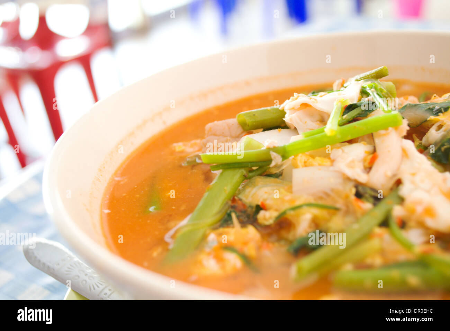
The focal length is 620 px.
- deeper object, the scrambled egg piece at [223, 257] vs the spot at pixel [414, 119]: the spot at pixel [414, 119]
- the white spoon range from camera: 21.6 cm
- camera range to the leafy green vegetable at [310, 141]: 22.1 cm
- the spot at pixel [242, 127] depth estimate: 27.2 cm
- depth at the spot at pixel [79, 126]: 24.6 cm
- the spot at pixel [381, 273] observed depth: 18.2 cm
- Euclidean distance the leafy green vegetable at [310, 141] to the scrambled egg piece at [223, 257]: 5.1 cm
